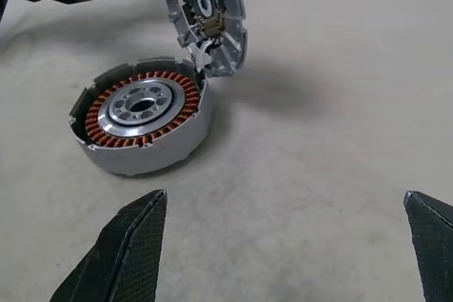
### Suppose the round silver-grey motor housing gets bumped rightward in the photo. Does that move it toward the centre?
Yes

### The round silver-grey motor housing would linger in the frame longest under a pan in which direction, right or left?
Left

